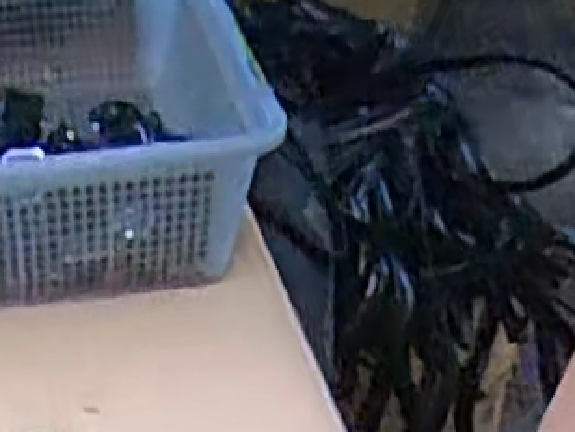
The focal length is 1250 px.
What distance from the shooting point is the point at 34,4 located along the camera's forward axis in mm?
674

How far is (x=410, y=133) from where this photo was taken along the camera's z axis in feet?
4.232

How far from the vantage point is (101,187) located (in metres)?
0.507

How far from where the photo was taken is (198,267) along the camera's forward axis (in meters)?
0.564

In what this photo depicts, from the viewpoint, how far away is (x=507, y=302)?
120.8 cm

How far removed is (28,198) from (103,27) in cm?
23.5

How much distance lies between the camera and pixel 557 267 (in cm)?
123.4

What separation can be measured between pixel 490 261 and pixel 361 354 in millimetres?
160

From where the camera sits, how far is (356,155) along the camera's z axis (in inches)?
48.52

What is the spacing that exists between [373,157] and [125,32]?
565 mm

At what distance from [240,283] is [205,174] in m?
0.076

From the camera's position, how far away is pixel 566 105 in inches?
91.81

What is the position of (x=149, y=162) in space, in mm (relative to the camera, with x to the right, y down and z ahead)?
(-56, -21, 502)

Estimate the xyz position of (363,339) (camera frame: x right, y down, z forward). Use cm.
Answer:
(6.7, 10.9, 111.9)

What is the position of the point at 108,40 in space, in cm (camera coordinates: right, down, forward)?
(-10.4, -10.3, 72.2)

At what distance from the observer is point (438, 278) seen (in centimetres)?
114.9

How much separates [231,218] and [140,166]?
60 mm
